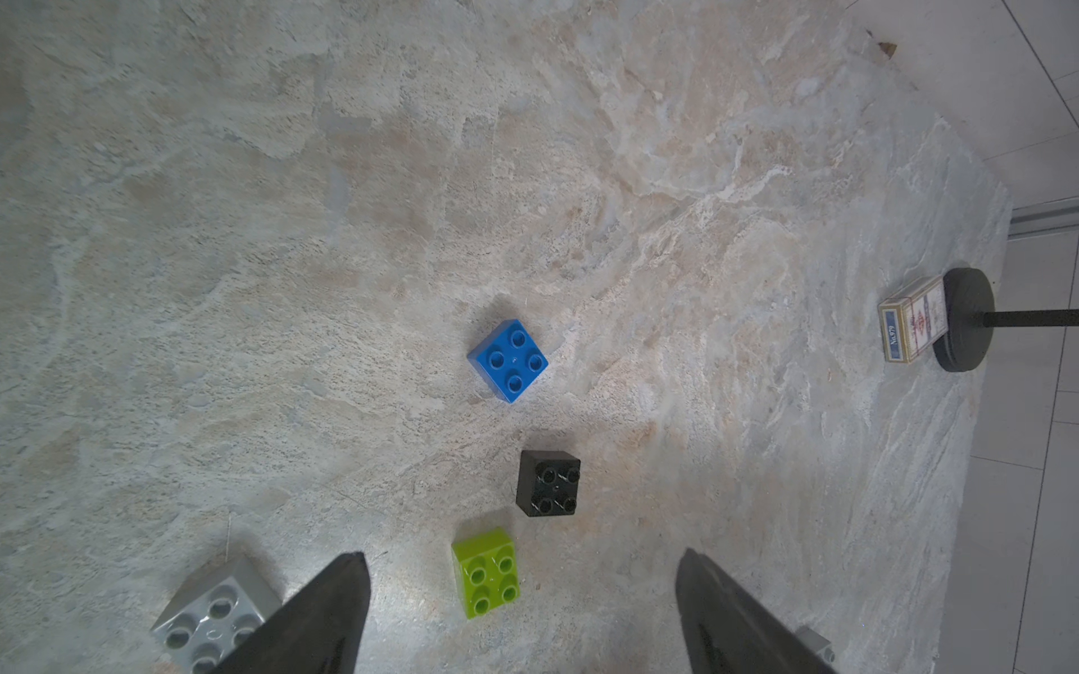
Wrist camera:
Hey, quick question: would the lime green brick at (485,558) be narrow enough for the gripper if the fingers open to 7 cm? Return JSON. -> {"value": true}
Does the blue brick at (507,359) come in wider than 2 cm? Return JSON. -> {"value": true}
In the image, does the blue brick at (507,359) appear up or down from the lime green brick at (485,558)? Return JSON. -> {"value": "up"}
